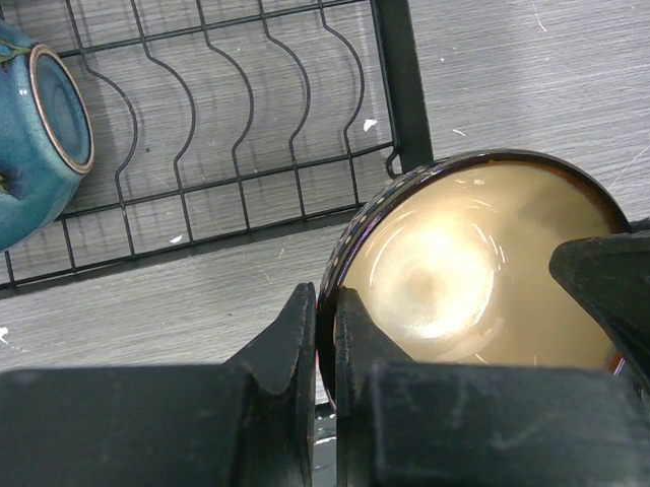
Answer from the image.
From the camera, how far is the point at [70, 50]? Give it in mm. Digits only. 250
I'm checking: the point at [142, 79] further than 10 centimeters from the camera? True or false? true
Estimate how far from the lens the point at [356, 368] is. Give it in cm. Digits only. 7.9
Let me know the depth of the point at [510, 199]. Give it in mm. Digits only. 148
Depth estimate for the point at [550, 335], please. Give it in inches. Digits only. 6.4
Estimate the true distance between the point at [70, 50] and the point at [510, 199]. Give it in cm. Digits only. 25.0
